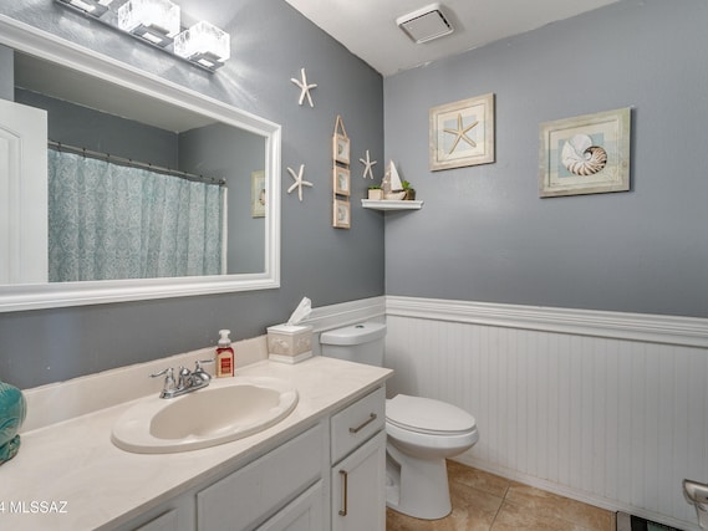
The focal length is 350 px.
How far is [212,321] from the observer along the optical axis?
4.42ft

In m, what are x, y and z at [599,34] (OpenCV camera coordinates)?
(1.20, -1.13, 1.72)

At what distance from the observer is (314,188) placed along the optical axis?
1807mm

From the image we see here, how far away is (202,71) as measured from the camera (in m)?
1.31

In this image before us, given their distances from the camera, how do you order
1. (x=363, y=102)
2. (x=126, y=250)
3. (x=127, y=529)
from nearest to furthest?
(x=127, y=529), (x=126, y=250), (x=363, y=102)

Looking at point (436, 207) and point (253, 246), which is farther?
point (436, 207)

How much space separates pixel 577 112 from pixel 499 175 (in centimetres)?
46

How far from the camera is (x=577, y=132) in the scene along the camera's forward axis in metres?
1.76

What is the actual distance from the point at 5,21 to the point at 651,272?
95.8 inches

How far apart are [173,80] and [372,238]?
1372mm

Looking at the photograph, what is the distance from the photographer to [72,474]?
724mm

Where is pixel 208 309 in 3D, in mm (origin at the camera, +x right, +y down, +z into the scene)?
(-546, 164, 1335)

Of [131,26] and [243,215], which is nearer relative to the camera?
[131,26]

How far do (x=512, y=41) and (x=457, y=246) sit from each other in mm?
1159

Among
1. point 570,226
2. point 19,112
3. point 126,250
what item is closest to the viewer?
point 19,112

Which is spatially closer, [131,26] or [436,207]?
[131,26]

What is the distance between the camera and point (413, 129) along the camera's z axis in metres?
2.28

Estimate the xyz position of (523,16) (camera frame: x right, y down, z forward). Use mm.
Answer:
(860, -1264, 1784)

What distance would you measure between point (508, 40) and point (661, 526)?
249cm

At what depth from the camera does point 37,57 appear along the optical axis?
0.94 m

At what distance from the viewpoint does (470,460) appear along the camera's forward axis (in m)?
2.07

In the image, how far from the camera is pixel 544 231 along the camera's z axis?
187cm

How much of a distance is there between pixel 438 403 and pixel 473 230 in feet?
3.25
